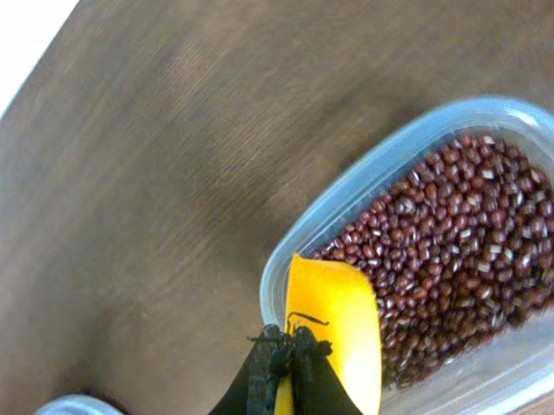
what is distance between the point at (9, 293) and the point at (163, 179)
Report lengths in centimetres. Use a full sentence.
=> The point at (163, 179) lies at a distance from the point at (9, 293) of about 22.5 cm.
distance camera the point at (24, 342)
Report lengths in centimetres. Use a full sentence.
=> The camera is separated from the point at (24, 342) by 38.0 cm.
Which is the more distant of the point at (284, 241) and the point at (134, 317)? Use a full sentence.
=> When the point at (284, 241) and the point at (134, 317) are compared by camera distance, the farther is the point at (134, 317).
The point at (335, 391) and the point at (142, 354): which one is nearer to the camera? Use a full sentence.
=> Of the point at (335, 391) and the point at (142, 354), the camera is closer to the point at (335, 391).
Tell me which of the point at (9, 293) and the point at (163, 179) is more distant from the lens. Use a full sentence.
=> As for the point at (9, 293) and the point at (163, 179), the farther away is the point at (9, 293).
